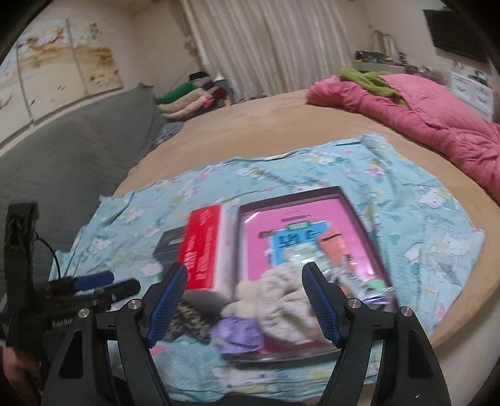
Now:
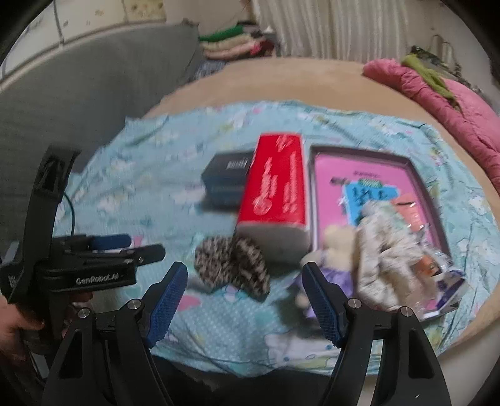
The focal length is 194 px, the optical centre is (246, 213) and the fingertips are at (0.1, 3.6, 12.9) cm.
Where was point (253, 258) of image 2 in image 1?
[187, 314]
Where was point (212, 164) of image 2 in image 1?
[160, 242]
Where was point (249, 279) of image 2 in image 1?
[190, 329]
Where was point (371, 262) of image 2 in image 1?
[268, 309]
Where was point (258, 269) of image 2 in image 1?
[193, 321]
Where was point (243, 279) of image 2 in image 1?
[189, 329]
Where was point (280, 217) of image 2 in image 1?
[195, 285]
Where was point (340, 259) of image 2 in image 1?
[247, 309]
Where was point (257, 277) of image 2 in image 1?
[194, 327]
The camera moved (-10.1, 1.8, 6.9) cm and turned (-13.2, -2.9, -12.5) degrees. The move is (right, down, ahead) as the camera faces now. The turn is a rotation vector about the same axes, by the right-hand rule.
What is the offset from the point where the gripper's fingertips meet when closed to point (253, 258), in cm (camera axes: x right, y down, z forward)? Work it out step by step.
Same point in image 1: (187, 314)
Lens distortion: too large to triangulate
Estimated depth ≈ 19.9 cm
Right of the camera = (x − centre x) × depth ÷ focal length = (253 − 246) × 19.9 ÷ 194 = 0.7 cm
Down from the camera = (y − centre y) × depth ÷ focal length = (258 − 213) × 19.9 ÷ 194 = 4.6 cm
From the fingertips = (right, down, depth) − fingertips = (0.7, 4.6, 19.9) − (0.1, 3.6, 12.9) = (0.6, 1.0, 7.0) cm
Between the fingers? no
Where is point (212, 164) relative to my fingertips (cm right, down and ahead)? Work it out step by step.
Same point in image 1: (160, 242)
Lens distortion: too large to triangulate
Estimated depth ≈ 30.5 cm
Right of the camera ≈ -5.6 cm
Down from the camera ≈ -8.1 cm
From the fingertips = (right, down, depth) − fingertips = (-5.6, -8.1, 30.5) − (0.1, 3.6, 12.9) = (-5.7, -11.7, 17.6) cm
Between the fingers? no
